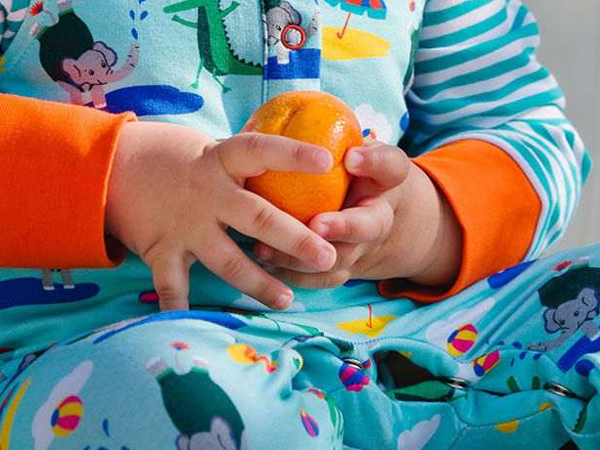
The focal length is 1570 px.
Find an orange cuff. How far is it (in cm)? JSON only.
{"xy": [32, 185], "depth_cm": 69.0}
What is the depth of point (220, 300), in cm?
73.9
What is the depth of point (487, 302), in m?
0.779
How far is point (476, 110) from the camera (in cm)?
86.5
